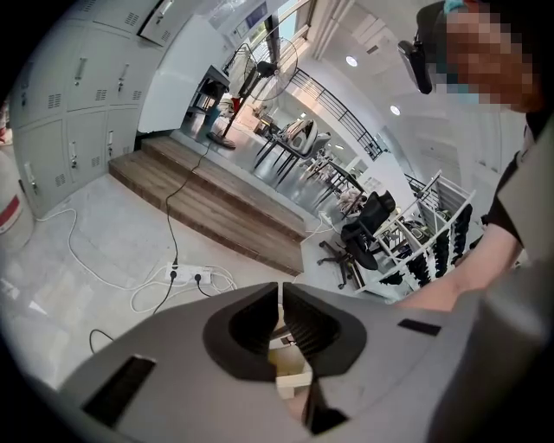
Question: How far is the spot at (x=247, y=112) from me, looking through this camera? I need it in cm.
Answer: The depth of the spot at (x=247, y=112) is 345.2 cm.

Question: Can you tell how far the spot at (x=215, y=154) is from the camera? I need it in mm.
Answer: Measured from the camera, the spot at (x=215, y=154) is 1128 mm away.

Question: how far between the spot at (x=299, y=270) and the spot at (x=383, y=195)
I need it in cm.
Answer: Measured point to point, the spot at (x=299, y=270) and the spot at (x=383, y=195) are 132.1 cm apart.

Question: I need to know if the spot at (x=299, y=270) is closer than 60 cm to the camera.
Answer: no

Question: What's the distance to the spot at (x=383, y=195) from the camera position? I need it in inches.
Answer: The spot at (x=383, y=195) is at a depth of 51.5 in.

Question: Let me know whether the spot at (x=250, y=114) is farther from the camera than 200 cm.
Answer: yes

